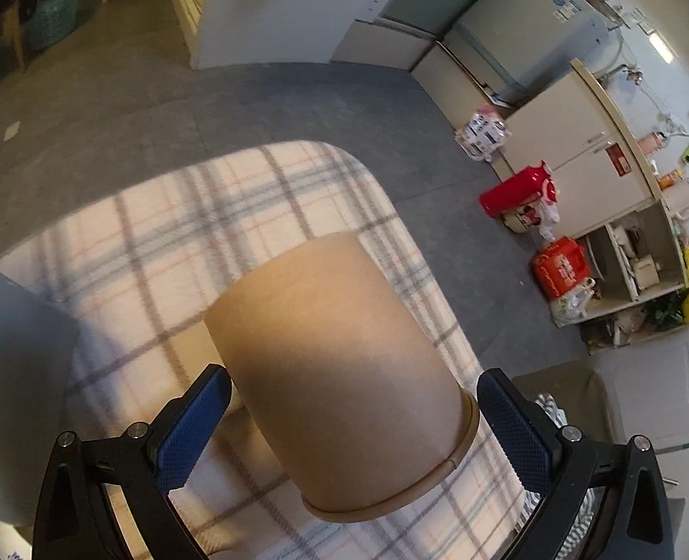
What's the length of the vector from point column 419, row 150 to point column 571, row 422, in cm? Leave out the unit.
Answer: 113.3
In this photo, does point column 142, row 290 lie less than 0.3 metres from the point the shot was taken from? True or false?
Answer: true
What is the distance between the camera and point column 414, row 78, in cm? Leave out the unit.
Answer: 138.1
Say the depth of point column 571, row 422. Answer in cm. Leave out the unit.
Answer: 56.9
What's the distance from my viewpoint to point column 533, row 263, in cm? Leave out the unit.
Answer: 125.6
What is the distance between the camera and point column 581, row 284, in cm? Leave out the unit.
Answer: 111.4
